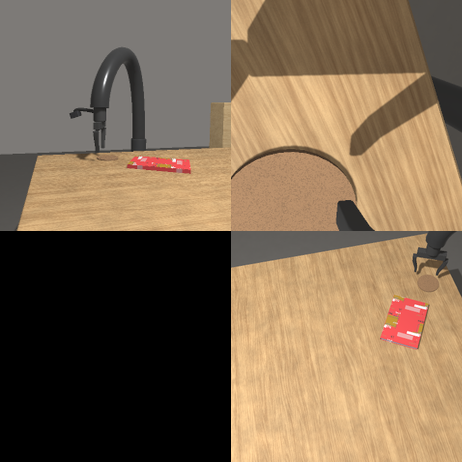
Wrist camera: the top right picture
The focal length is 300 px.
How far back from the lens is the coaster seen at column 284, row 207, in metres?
The coaster seen at column 284, row 207 has a depth from the camera of 0.186 metres.

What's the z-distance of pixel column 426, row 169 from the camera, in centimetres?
Seen from the camera, pixel column 426, row 169 lies at a depth of 21.1 centimetres.

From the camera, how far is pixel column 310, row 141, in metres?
Pixel column 310, row 141 is at a depth of 0.181 metres.

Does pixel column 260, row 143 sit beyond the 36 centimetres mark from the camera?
no

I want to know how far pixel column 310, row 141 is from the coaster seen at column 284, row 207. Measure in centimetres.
A string stretched from pixel column 310, row 141 to the coaster seen at column 284, row 207 would measure 4.7 centimetres.

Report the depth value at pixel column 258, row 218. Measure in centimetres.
From the viewpoint of this photo, pixel column 258, row 218 is 18.4 centimetres away.

